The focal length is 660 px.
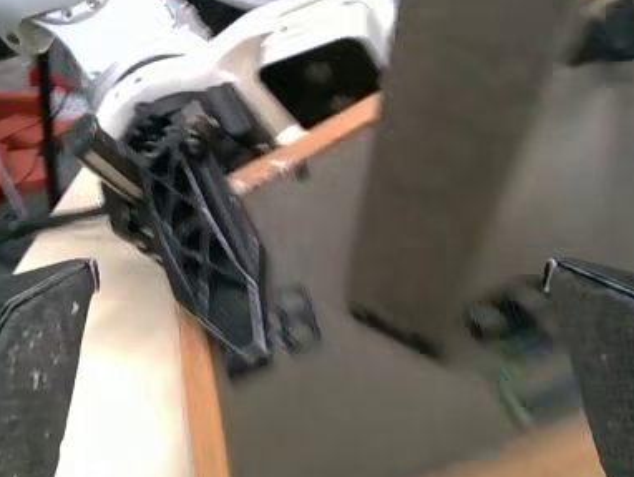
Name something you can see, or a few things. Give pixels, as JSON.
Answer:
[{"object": "back panel", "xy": [453, 369]}]

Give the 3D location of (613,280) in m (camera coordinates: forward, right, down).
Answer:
(0.090, 0.039, 0.005)

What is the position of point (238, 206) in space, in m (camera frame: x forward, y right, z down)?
(0.206, -0.025, -0.010)

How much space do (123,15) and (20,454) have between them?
0.24 metres

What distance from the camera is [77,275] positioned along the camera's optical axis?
0.300 feet

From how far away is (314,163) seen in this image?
8.53 inches

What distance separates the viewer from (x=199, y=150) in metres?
0.22

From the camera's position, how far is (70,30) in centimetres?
27.3

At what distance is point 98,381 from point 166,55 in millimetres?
146

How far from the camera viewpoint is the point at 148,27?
277 mm

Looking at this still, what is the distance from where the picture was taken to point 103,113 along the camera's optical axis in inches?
9.69

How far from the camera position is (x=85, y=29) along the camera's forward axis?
273mm

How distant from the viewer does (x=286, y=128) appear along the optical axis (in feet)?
0.79
